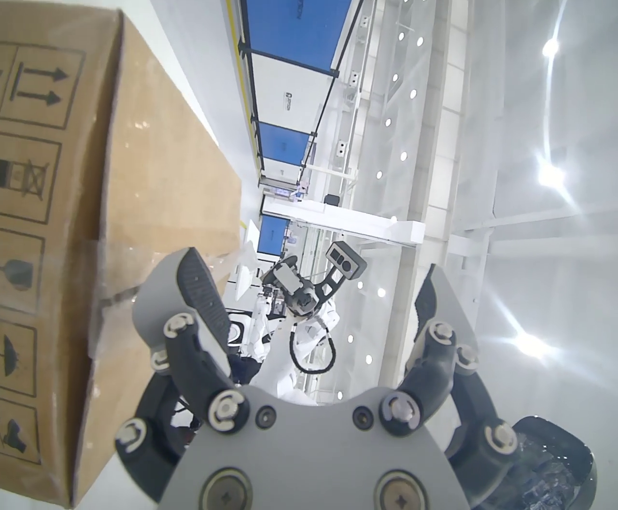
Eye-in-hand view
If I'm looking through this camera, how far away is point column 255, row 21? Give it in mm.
2123 mm
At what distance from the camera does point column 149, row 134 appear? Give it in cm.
12.1 cm
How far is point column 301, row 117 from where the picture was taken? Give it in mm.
3563 mm
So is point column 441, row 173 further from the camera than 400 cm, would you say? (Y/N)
Y
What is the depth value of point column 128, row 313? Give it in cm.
13.4 cm
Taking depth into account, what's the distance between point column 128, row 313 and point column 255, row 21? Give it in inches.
122.4 in
